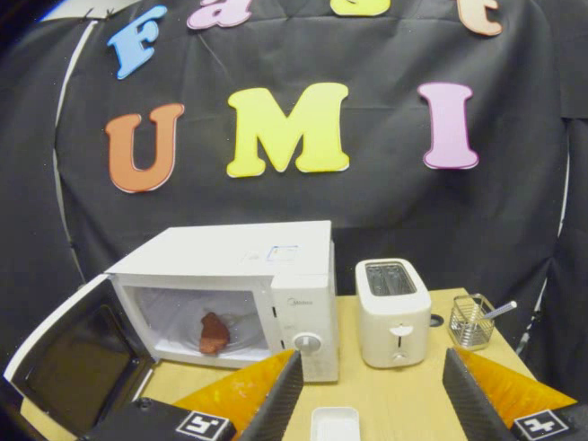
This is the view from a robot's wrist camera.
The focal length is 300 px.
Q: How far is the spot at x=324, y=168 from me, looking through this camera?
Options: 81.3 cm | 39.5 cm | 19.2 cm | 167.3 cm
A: 81.3 cm
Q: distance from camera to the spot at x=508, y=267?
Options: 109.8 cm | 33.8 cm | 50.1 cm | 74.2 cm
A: 74.2 cm
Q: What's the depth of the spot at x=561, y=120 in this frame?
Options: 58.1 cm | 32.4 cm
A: 58.1 cm
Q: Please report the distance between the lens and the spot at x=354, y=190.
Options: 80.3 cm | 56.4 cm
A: 80.3 cm
